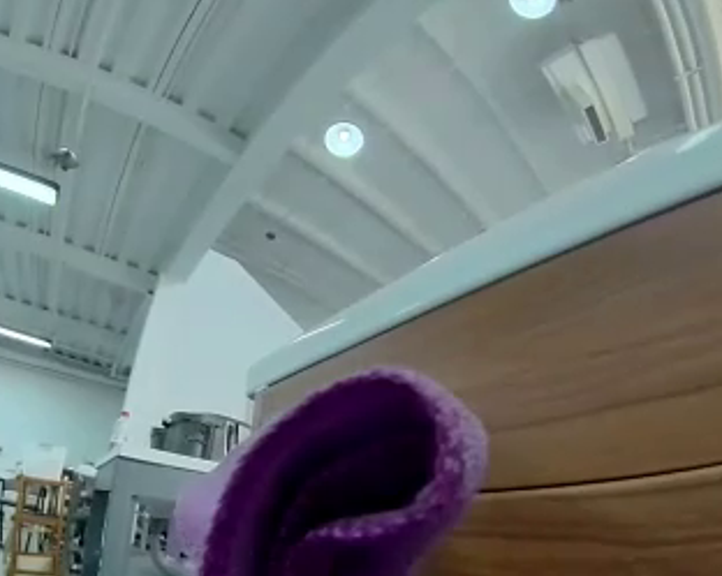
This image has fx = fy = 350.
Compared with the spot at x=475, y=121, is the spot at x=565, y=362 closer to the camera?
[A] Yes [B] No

[A]

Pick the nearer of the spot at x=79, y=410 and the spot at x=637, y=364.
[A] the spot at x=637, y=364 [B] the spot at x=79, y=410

[A]

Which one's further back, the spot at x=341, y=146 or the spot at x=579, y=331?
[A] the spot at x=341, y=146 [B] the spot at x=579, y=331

[A]

